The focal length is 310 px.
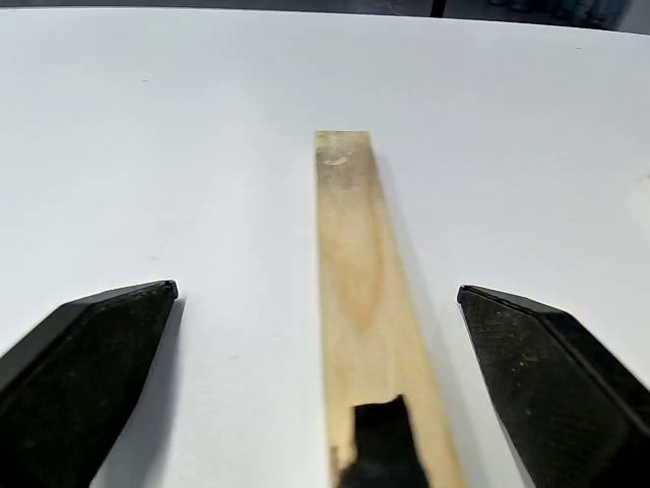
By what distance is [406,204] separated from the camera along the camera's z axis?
0.138m

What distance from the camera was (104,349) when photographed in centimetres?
6.7

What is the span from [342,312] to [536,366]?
0.047 meters

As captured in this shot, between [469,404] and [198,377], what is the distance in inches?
3.04

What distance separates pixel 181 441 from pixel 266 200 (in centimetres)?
9.4

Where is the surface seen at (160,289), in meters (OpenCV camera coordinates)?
(-0.045, 0.006, 0.085)

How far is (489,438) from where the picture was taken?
0.268 ft

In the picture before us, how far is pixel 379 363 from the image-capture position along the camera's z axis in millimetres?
79

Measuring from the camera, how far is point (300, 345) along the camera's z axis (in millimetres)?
96

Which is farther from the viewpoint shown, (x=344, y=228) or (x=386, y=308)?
(x=344, y=228)

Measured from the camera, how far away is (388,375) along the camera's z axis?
0.252 ft

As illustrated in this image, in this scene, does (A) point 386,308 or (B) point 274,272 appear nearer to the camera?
(A) point 386,308

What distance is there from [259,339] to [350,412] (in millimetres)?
38

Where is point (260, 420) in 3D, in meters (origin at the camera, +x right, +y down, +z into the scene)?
(-0.017, 0.042, 0.084)

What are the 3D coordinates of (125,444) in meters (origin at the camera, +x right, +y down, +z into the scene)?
(-0.051, 0.046, 0.079)

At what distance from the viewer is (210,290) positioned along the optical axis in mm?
107

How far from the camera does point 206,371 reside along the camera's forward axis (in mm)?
91

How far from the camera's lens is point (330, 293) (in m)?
0.093

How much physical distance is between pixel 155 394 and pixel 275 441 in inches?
1.42

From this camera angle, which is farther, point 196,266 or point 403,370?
point 196,266

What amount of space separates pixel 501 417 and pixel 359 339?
0.140 feet
